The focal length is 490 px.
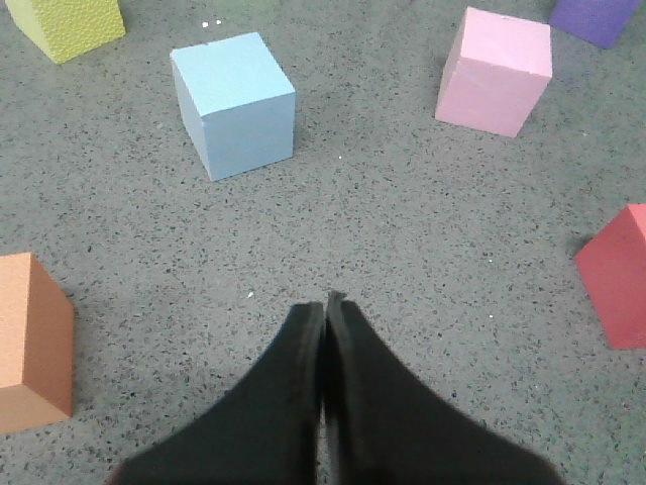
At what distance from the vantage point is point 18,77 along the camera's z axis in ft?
1.199

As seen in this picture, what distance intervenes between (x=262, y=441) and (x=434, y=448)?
0.072ft

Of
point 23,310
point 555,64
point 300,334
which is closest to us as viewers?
point 300,334

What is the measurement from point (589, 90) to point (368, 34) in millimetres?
192

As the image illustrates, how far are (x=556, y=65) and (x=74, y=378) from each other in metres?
0.432

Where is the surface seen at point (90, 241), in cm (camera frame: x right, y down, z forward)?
(-13.8, 1.3, 29.5)

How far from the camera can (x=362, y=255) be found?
308 mm

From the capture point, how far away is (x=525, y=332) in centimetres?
28.9

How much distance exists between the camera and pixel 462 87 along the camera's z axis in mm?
351

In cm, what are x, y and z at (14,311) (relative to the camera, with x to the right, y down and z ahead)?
(-12.8, 3.8, 20.6)

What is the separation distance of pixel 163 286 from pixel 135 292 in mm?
15

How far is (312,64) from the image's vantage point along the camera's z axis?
405 millimetres

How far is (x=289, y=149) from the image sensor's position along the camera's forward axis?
13.35 inches

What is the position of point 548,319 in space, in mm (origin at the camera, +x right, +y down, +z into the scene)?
(133, 59, 295)

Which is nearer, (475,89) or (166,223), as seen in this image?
(166,223)

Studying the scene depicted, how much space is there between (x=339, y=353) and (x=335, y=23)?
0.396m

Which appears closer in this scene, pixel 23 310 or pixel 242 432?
pixel 242 432

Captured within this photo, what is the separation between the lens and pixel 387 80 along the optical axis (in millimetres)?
402

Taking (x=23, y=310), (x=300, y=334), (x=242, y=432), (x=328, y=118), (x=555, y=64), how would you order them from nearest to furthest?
(x=242, y=432) < (x=300, y=334) < (x=23, y=310) < (x=328, y=118) < (x=555, y=64)

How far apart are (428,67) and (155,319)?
0.963ft

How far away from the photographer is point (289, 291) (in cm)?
28.9

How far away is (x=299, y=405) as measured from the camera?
75 millimetres
